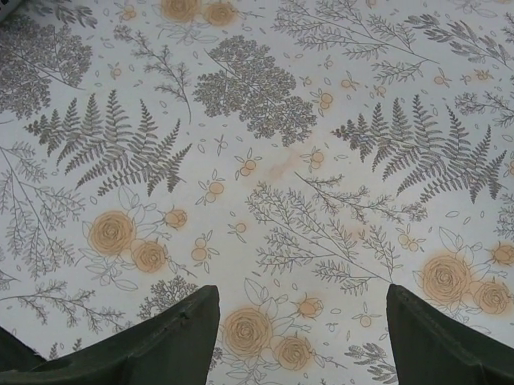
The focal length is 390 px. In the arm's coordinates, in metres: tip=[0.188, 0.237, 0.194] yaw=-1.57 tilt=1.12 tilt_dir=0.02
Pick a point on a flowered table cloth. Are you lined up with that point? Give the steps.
Flowered table cloth: at (300, 155)
Going straight down, the gripper lands at: (310, 320)
Gap right in the picture: about -0.009 m
Gap up in the picture: about 0.146 m
Picture right, in the arm's axes = (cos(yaw), sin(yaw)) = (cos(-1.57), sin(-1.57)) = (0.001, -1.000)
Picture up, in the arm's axes = (-sin(yaw), cos(yaw)) = (1.000, 0.001)
Move = gap right * picture right + gap up * picture up = -0.009 * (0.001, -1.000) + 0.146 * (1.000, 0.001) = (0.146, 0.009) m
New position = tip + move = (0.188, 0.237) + (0.146, 0.009) = (0.334, 0.246) m
Length of the move = sqrt(0.146^2 + 0.009^2) = 0.146 m
Lined up (within 0.02 m)? 0.146 >= 0.02, so no
